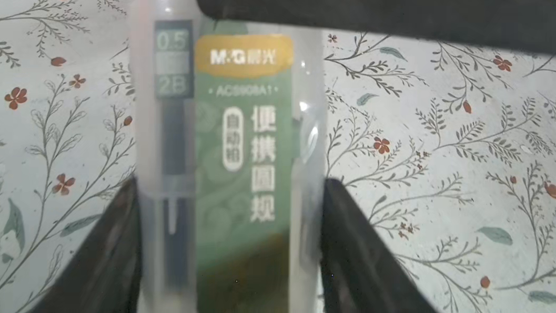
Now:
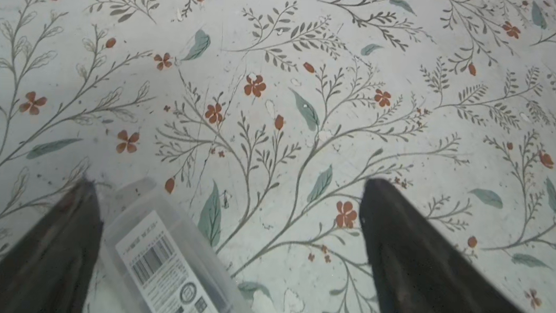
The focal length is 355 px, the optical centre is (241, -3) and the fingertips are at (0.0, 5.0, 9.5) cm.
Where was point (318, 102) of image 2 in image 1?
[321, 156]
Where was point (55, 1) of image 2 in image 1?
[78, 89]
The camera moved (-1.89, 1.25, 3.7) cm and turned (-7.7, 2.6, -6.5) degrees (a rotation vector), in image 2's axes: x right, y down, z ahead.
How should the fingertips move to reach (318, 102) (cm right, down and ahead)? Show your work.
Same point in image 1: (321, 156)
Lens distortion: small
With the camera's turn undone = (321, 156) rotated by (7.7, -2.6, 6.5) degrees = (286, 107)
Parallax in x = 286 - 318 = -32 px
Pixels from centre = 286 - 241 = 45 px
Depth = (focal length × move right - pixels from centre × move ahead) / parallax = (355 × (-1.89) - 45 × 3.7) / (-32) = (-670.95 - 166.5) / (-32) = -837.45 / (-32) = 26.2 cm
Right of the camera ≈ 5.7 cm
Down from the camera ≈ 7.3 cm
Offset = (right, down, depth) - fingertips = (5.7, 7.3, 26.2) - (0.0, 5.0, 9.5) = (5.7, 2.3, 16.7) cm
Would the fingertips close on that exact spot? no
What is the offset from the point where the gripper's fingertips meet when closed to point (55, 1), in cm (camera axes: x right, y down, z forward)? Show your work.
Same point in image 1: (78, 89)
Lens distortion: small, but non-square pixels can throw off triangulation
Depth ≈ 25.5 cm
Right of the camera = (x - centre x) × depth / focal length = (55 - 241) × 25.5 / 355 = -13.4 cm
Down from the camera = (y - centre y) × depth / focal length = (1 - (-3)) × 25.5 / 355 = 0.3 cm
Offset = (right, down, depth) - fingertips = (-13.4, 0.3, 25.5) - (0.0, 5.0, 9.5) = (-13.4, -4.7, 16.0) cm
Would the fingertips close on that exact spot? no
